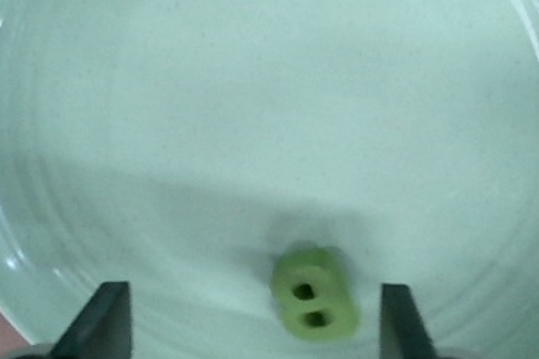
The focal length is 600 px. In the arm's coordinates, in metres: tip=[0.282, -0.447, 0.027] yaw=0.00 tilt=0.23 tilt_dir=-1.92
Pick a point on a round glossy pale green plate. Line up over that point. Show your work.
Round glossy pale green plate: pixel (281, 6)
Going straight down, the gripper lands at: (267, 266)
Gap right in the picture ≈ 0.007 m
Gap up in the picture ≈ 0.085 m
Picture right, in the arm's axes = (cos(yaw), sin(yaw)) = (cos(0.00), sin(0.00)) = (1.000, 0.000)
Picture up, in the arm's axes = (-sin(yaw), cos(yaw)) = (0.000, 1.000)
Move = gap right × picture right + gap up × picture up = 0.007 × (1.000, 0.000) + 0.085 × (0.000, 1.000) = (0.007, 0.085) m
New position = tip + move = (0.282, -0.447) + (0.007, 0.085) = (0.289, -0.362) m
Length of the move = √(0.007² + 0.085²) = 0.085 m
Lined up before moving (within 0.02 m)? 0.085 ≥ 0.02, so no
